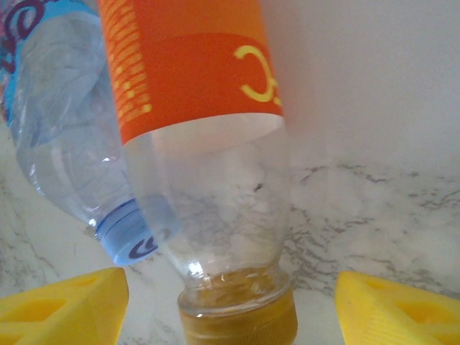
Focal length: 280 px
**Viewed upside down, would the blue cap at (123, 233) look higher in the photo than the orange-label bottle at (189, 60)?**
yes

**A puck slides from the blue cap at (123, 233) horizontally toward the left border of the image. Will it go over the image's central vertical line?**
no

